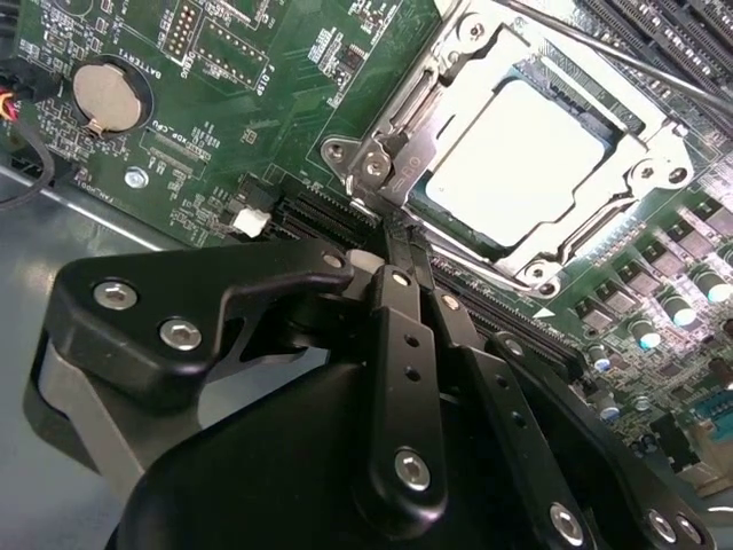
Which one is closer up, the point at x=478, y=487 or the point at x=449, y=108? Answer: the point at x=478, y=487
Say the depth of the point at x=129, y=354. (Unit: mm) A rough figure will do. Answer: 64 millimetres
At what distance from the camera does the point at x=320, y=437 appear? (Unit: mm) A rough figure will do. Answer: 70 millimetres
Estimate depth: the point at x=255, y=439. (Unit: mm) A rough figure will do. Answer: 64 millimetres
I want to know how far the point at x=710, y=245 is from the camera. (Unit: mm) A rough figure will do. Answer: 151 millimetres
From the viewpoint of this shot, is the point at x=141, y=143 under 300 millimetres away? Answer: yes
